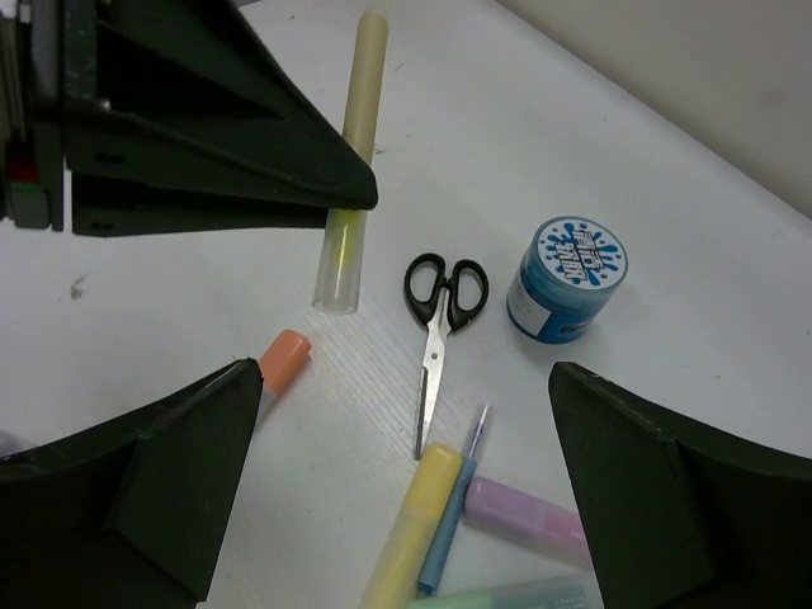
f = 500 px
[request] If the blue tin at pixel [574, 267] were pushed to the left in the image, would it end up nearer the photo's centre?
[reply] yes
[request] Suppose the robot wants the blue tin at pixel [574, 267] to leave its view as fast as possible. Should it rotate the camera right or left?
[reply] left
